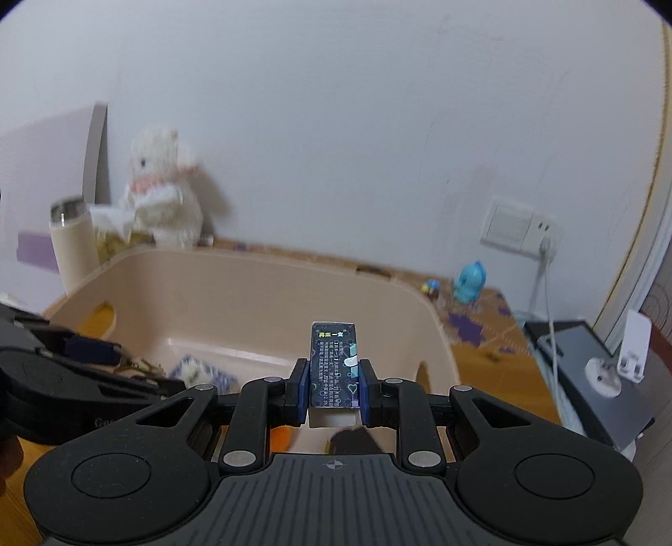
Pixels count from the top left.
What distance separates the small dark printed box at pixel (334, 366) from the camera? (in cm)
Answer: 12.7
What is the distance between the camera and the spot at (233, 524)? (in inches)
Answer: 1.5
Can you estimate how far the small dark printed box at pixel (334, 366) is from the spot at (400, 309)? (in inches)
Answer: 6.2
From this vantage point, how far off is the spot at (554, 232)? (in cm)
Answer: 48.4
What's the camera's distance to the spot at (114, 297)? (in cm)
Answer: 24.7
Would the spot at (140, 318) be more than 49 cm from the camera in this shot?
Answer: No.
